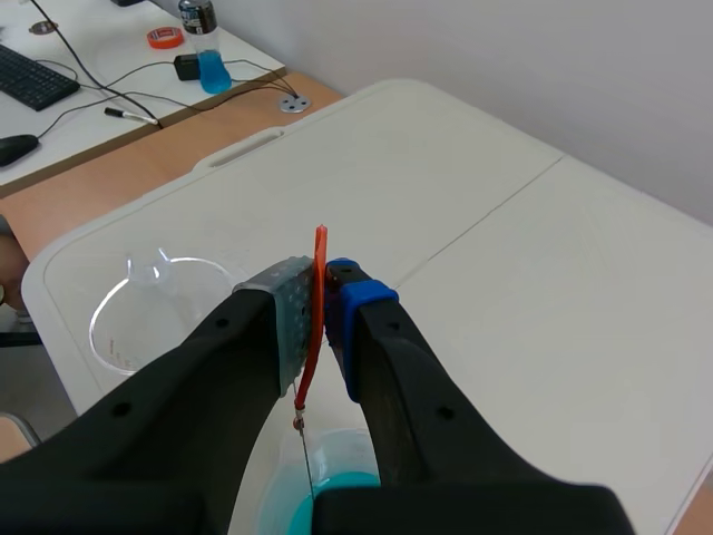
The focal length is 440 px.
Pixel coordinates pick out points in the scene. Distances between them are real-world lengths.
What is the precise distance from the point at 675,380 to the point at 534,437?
0.126m

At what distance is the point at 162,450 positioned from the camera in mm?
64

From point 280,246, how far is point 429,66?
0.500m

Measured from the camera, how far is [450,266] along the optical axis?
40.6 cm

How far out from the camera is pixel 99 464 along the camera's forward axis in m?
0.054

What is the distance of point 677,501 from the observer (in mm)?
282

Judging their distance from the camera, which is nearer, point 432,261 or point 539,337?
point 539,337

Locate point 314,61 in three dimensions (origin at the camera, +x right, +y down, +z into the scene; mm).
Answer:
(-109, -458, 978)

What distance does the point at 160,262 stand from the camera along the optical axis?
1.018 feet

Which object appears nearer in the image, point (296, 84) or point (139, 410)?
point (139, 410)

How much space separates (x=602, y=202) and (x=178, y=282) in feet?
1.412

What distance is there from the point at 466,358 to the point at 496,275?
0.297 ft

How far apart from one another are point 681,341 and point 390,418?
1.243 feet

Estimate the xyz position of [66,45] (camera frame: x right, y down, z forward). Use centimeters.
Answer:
(-77.0, -57.0, 111.5)

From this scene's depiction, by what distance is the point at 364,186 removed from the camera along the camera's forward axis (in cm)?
47.6

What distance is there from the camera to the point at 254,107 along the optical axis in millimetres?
949

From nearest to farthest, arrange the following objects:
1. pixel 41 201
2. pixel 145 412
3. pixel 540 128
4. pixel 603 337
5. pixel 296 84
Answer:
pixel 145 412 < pixel 603 337 < pixel 540 128 < pixel 41 201 < pixel 296 84

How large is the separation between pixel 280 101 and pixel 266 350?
0.959 meters

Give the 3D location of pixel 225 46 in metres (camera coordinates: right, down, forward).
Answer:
(-0.353, -0.560, 1.107)

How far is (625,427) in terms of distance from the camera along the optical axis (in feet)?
1.023

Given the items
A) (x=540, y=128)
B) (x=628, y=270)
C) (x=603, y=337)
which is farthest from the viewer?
(x=540, y=128)

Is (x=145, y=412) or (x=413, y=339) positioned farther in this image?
(x=413, y=339)

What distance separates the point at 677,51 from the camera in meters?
0.482
